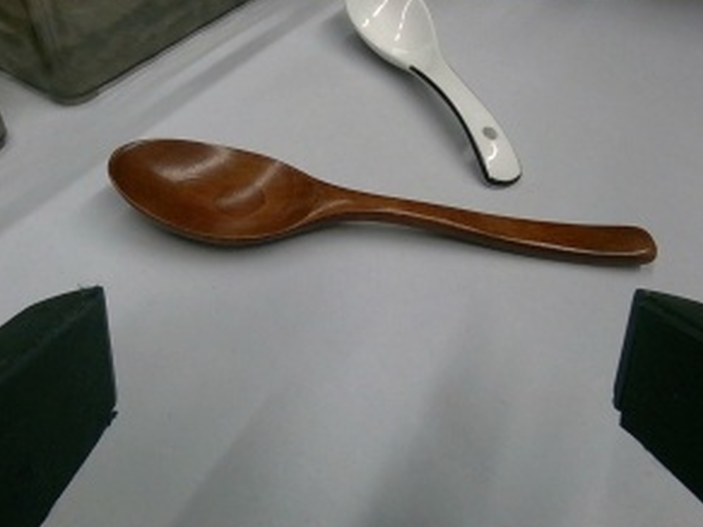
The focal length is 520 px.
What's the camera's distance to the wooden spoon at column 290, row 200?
6.6 inches.

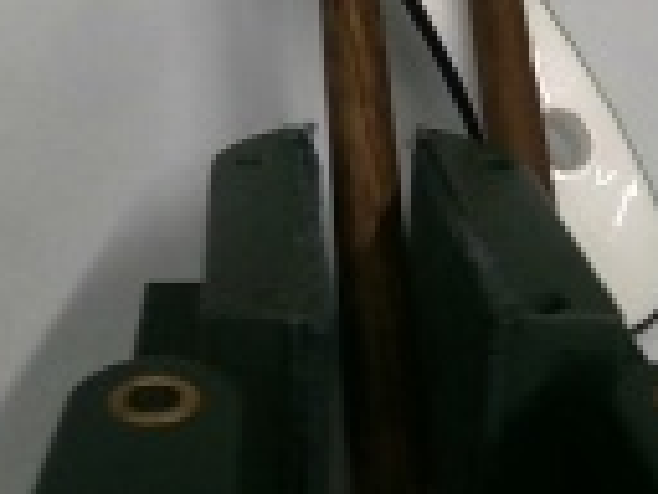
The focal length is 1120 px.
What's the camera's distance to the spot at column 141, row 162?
4.6 inches.

